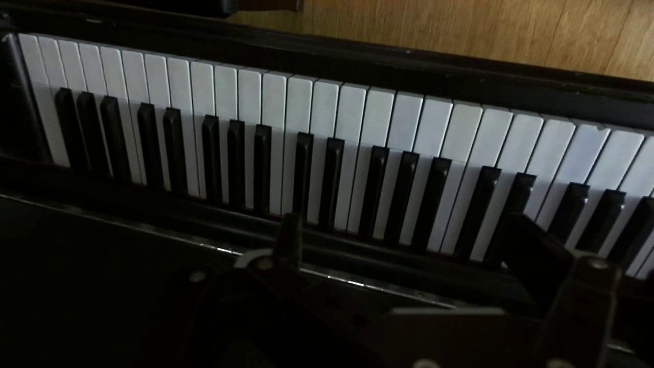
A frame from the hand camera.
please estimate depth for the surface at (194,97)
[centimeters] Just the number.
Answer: 35.3
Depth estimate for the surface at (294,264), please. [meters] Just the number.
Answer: 0.129
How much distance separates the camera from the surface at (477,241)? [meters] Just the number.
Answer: 0.348
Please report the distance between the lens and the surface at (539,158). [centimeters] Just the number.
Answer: 30.4
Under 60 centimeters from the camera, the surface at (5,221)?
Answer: Yes
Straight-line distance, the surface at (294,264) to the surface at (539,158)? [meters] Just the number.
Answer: 0.257
